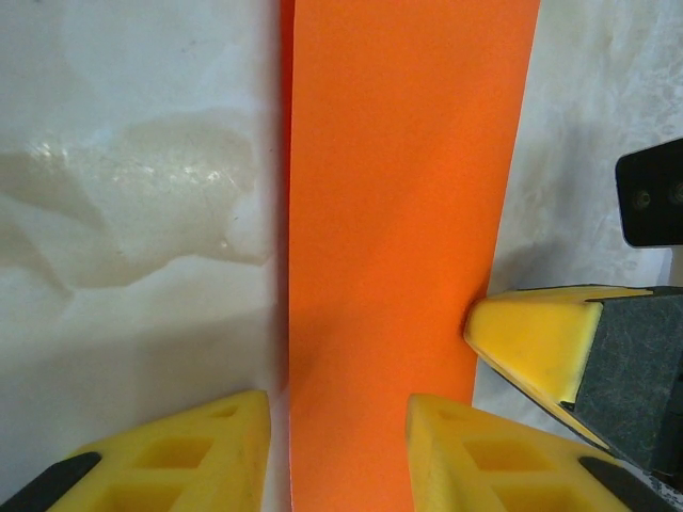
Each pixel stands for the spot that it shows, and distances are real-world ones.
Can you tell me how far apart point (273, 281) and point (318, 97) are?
0.039 metres

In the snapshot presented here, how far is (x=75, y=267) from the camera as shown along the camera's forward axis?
62 millimetres

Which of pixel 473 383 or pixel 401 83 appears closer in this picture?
pixel 401 83

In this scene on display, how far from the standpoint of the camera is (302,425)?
0.347 feet

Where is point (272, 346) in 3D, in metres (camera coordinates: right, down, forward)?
(-0.014, 0.019, 0.093)

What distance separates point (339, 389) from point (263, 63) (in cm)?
8.1

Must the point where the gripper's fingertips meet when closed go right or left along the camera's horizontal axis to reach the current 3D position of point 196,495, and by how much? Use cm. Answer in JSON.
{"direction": "left", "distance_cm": 1.9}

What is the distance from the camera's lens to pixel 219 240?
78mm

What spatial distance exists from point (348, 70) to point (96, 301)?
0.214 feet

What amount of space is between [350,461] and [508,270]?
10.1cm

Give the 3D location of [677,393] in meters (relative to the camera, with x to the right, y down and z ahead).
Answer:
(0.113, 0.044, 0.137)

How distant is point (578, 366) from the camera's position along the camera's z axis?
128 mm

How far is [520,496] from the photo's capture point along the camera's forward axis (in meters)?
0.060

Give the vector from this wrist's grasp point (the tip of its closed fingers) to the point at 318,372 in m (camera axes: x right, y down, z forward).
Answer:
(-0.005, -0.006, 0.011)

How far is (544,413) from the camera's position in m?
0.268

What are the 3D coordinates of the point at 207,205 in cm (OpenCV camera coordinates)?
(-2.3, -1.0, 7.5)

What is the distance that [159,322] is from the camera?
7.4 cm

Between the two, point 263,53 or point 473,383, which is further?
point 473,383

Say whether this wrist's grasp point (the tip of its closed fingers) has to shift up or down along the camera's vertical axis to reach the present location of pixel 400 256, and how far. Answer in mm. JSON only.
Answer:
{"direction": "up", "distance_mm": 35}

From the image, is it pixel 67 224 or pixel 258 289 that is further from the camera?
pixel 258 289

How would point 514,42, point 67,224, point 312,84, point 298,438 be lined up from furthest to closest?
point 514,42 → point 298,438 → point 312,84 → point 67,224

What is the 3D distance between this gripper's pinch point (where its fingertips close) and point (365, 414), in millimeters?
33

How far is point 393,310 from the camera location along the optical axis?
0.121m

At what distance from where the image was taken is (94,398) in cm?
6.9

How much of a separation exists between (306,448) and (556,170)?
0.519ft

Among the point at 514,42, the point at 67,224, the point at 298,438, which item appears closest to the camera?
the point at 67,224
